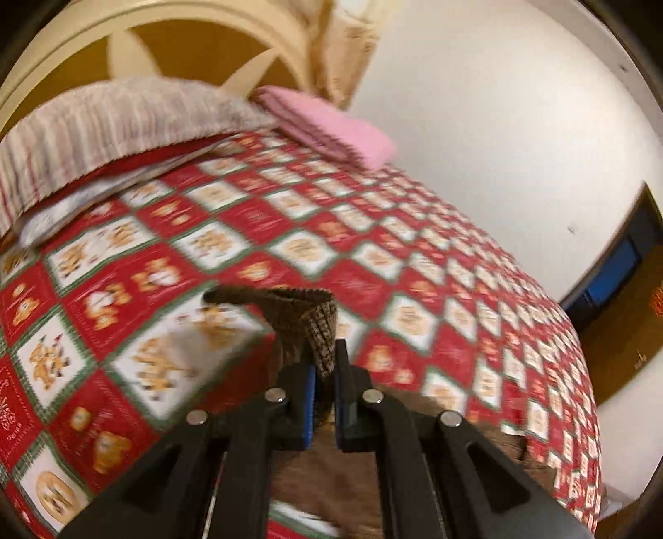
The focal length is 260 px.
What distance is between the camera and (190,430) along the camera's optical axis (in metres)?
0.05

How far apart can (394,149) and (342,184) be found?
58.0cm

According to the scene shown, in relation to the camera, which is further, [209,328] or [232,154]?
[232,154]

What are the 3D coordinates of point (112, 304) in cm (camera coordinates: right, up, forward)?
(-21.7, -2.4, 19.1)

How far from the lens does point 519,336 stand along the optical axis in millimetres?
495

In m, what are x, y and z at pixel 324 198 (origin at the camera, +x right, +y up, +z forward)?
(0.001, 0.179, 0.525)

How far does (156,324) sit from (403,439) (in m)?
0.24

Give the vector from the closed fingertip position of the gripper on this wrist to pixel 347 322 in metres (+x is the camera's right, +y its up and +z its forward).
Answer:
(0.029, -0.016, 0.185)

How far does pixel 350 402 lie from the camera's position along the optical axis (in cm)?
7.3

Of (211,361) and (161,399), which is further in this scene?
(211,361)

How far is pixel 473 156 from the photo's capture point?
137.7cm

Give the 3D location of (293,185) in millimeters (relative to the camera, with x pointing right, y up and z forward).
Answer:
(-64, 208, 514)

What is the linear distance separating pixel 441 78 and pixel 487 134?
19.49 inches

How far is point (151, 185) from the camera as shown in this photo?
34.7cm

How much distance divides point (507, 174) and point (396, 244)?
157.6cm

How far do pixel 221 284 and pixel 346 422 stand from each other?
0.813ft

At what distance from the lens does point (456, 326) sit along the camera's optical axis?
1.308 ft

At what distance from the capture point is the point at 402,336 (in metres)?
0.33

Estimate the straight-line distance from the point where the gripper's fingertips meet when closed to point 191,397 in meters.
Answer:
0.14

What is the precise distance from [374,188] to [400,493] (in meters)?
0.76

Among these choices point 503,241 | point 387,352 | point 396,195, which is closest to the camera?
point 387,352

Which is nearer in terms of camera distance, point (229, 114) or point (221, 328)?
point (221, 328)

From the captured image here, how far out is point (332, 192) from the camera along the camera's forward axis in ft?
1.86

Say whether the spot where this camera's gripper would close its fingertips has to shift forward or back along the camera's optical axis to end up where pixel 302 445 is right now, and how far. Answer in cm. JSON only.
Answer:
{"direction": "back", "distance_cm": 7.1}

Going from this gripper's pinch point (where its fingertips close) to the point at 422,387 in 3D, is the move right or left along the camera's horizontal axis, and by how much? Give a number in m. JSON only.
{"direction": "right", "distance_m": 0.126}

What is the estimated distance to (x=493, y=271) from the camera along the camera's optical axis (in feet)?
2.28

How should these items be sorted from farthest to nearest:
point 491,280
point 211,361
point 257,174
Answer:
point 491,280
point 257,174
point 211,361
